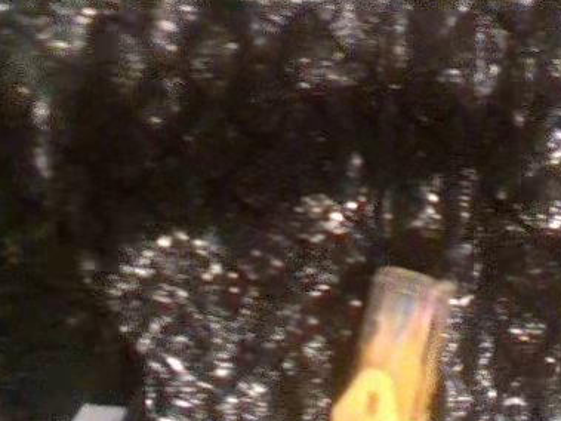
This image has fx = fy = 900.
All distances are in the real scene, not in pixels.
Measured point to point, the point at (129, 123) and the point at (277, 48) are 0.022 metres apart.
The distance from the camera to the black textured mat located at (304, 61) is 0.123 metres.
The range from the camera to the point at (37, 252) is 0.130 metres.
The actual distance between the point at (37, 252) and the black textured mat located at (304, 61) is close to 0.046 metres.
